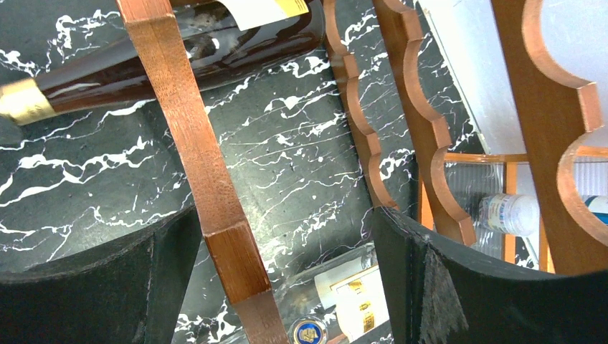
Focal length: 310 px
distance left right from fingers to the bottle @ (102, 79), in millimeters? Left by 146 mm.
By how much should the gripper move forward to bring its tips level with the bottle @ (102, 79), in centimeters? 12.8 cm.
